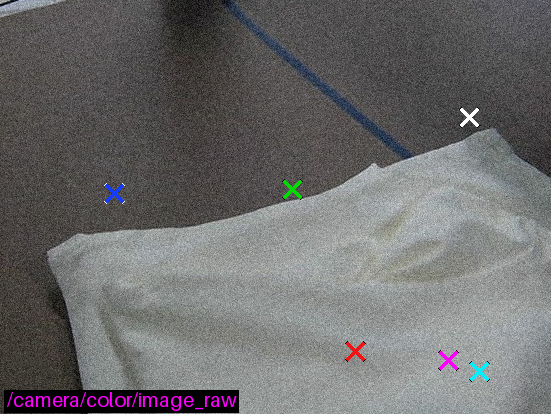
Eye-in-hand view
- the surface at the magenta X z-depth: 29.7 cm.
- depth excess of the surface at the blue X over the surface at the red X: 4.5 cm.
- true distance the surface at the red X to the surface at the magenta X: 4.6 cm.
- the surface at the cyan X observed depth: 28.7 cm.
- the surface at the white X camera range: 46.4 cm.
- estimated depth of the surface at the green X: 37.7 cm.
